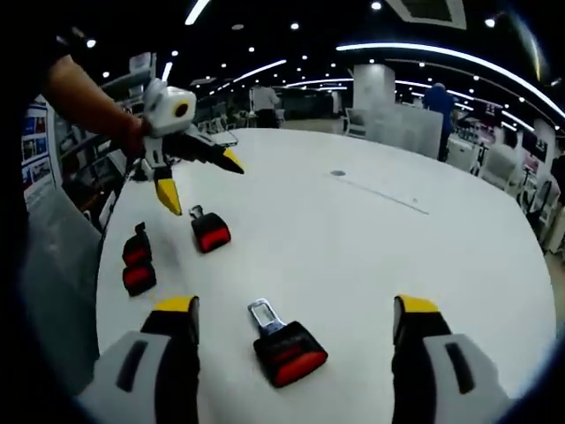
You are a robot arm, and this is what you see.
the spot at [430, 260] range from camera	20.8 cm.
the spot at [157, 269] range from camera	21.9 cm.
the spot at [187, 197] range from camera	42.4 cm.
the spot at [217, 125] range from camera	425.1 cm.
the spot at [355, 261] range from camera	22.7 cm.
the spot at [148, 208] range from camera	39.0 cm.
